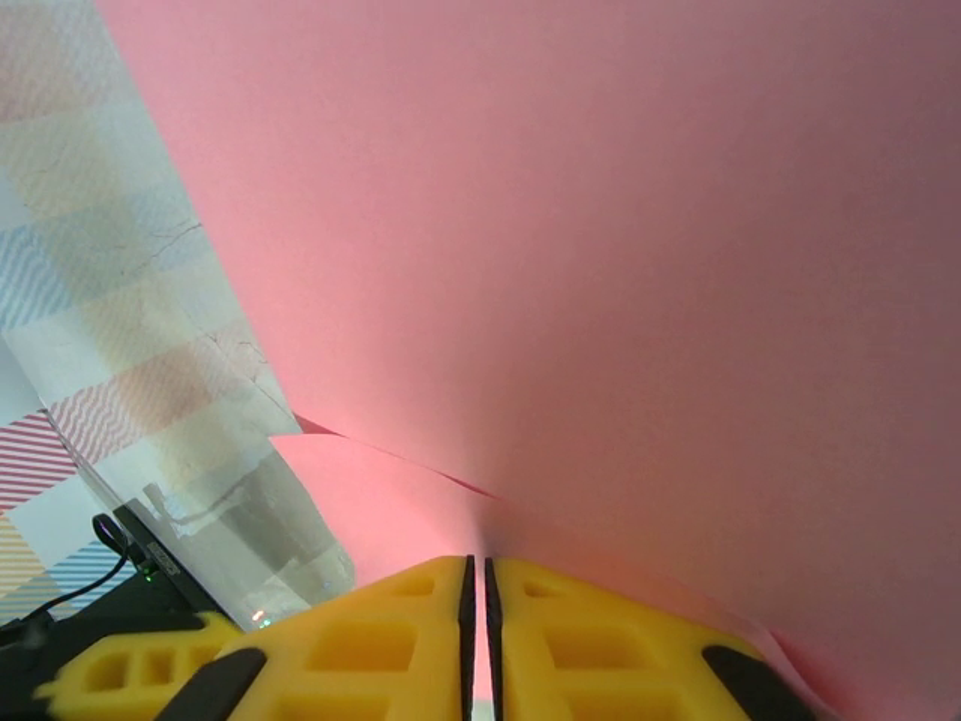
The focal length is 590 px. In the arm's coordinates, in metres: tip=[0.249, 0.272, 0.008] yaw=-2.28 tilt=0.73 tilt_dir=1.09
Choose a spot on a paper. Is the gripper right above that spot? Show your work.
Paper: pixel (601, 271)
Spot straight below the gripper: (496, 571)
Gap right in the image ≈ 0.014 m
Gap up in the image ≈ 0.058 m
Image right, in the arm's axes = (cos(yaw), sin(yaw)) = (cos(-2.28), sin(-2.28)) = (-0.651, -0.759)
Image up, in the arm's axes = (-sin(yaw), cos(yaw)) = (0.759, -0.651)
Move = gap right × image right + gap up × image up = 0.014 × (-0.651, -0.759) + 0.058 × (0.759, -0.651) = (0.035, -0.048) m
Goal = tip + move = (0.249, 0.272) + (0.035, -0.048) = (0.284, 0.224) m
Distance to move = √(0.035² + (-0.048)²) = 0.059 m
Lined up (within 0.02 m)? 0.059 ≥ 0.02, so no
